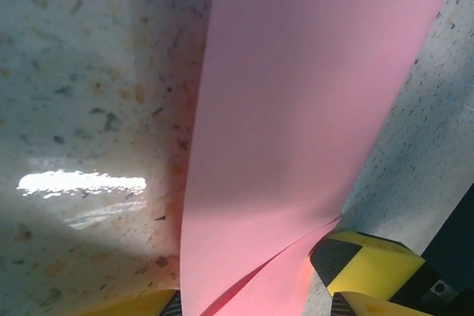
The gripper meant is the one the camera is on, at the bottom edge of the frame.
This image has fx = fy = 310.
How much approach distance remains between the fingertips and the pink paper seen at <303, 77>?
About 2.1 centimetres.
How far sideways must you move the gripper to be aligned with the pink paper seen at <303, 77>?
From here, 1.2 centimetres right.
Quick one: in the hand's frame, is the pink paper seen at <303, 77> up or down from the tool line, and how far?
Move 6.2 centimetres up.
